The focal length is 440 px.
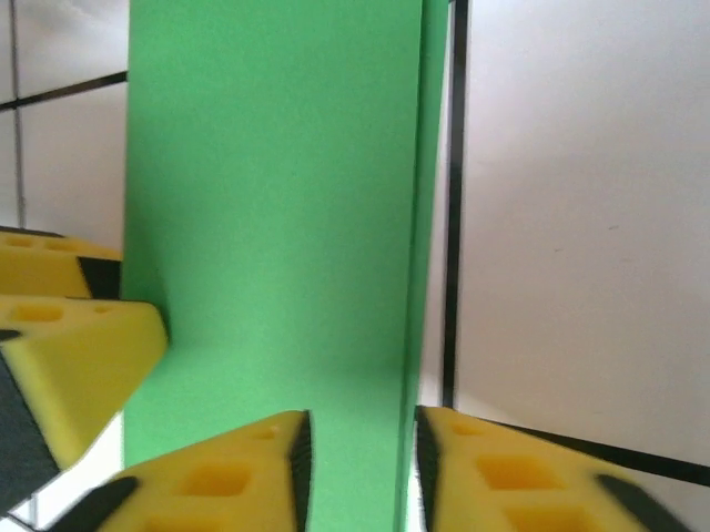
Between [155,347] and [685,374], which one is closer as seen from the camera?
[685,374]

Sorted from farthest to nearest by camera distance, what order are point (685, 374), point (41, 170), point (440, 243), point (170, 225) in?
point (41, 170), point (170, 225), point (440, 243), point (685, 374)

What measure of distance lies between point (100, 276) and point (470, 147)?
124 mm

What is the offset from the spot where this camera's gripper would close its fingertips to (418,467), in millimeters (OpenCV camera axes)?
(11, 7, -2)

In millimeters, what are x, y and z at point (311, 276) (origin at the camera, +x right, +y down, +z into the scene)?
(-12, 2, 119)

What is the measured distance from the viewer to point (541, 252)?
0.310 feet

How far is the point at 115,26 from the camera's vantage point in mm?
158

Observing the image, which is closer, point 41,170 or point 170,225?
point 170,225

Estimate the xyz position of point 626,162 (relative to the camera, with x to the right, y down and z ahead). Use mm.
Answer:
(54, -22, 86)

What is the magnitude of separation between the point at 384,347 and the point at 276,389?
0.035 meters

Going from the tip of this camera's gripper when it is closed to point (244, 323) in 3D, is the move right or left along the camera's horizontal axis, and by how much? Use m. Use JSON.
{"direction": "left", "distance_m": 0.034}

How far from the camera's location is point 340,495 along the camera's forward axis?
12.1 cm

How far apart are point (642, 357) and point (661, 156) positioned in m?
0.039

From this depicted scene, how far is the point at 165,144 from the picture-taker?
0.433 feet

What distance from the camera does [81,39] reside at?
16.8cm

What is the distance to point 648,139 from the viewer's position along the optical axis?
8.4 cm

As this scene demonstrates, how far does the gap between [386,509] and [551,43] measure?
0.118 m

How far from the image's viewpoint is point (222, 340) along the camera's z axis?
0.128 meters

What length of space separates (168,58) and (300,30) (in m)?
0.044

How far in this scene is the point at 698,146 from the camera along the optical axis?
81 millimetres

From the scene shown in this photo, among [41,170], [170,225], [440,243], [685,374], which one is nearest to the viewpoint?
[685,374]

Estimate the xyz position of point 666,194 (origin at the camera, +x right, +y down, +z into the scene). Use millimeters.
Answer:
(60, -15, 83)

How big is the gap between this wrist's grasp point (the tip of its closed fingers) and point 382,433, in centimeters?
2.4

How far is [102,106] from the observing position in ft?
0.539

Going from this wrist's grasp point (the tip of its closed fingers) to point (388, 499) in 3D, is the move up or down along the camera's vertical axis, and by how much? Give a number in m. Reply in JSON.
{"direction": "down", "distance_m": 0.026}

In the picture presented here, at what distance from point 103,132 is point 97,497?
14.6 cm
